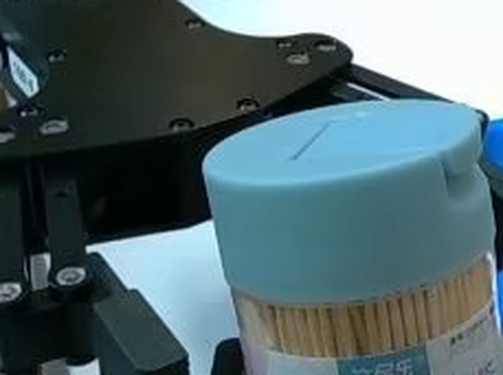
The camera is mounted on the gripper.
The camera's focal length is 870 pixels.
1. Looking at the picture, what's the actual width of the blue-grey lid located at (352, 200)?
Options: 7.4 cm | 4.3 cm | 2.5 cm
4.3 cm
